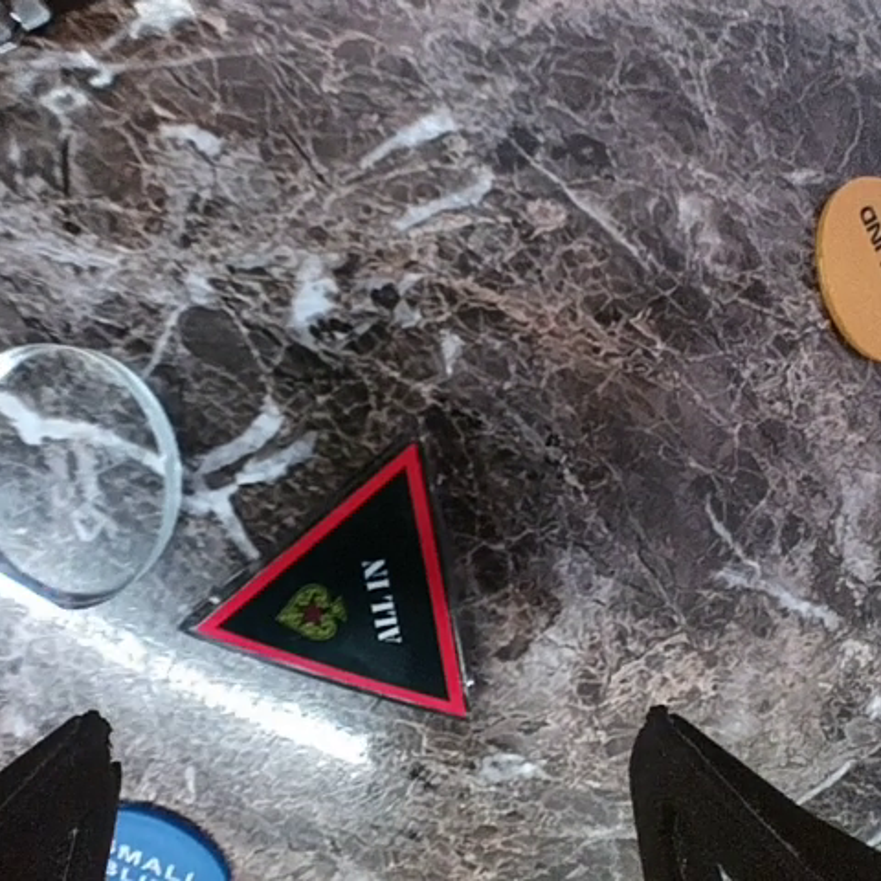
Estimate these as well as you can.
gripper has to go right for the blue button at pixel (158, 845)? No.
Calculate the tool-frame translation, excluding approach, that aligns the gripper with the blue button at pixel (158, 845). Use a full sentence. In the end effector's frame, pointing the fingers straight at the blue button at pixel (158, 845) calls for a shift of 59 mm to the left and 73 mm down.
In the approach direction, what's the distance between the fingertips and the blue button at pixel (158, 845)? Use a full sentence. The forward offset of the blue button at pixel (158, 845) from the gripper's fingertips along the tool axis is 18 mm.
